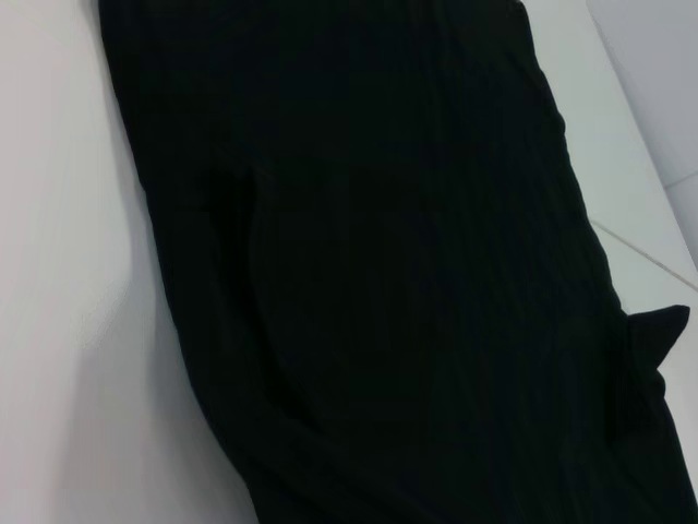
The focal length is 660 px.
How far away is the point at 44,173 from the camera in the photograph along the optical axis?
0.739ft

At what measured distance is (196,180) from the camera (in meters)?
0.27

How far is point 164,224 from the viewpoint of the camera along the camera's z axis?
9.93 inches

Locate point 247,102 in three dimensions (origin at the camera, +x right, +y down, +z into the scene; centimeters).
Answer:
(-4.5, -7.9, 32.0)

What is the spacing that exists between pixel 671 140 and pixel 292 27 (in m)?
0.82

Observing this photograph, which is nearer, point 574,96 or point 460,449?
point 460,449

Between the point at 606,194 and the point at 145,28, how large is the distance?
0.59 m

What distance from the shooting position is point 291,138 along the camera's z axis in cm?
33.5

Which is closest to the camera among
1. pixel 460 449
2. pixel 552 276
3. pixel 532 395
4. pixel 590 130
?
pixel 460 449

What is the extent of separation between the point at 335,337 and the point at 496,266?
7.62 inches

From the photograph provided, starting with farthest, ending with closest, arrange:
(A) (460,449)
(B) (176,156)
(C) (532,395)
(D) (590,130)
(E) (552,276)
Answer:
(D) (590,130)
(E) (552,276)
(C) (532,395)
(A) (460,449)
(B) (176,156)

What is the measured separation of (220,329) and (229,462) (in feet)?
0.15

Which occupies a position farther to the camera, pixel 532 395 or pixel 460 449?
pixel 532 395

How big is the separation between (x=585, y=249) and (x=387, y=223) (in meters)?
0.29

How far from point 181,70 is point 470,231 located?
0.738 feet

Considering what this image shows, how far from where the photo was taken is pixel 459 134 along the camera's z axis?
49.6 cm

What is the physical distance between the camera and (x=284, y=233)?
297 millimetres

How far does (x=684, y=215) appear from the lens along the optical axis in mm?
975

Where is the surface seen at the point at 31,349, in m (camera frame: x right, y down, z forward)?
(-0.091, 0.025, 0.197)

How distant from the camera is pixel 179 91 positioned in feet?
0.94

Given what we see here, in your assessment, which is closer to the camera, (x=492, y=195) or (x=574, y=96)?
(x=492, y=195)

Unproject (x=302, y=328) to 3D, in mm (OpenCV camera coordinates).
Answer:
(-16, 26, 279)

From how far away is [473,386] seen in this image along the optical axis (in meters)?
0.36
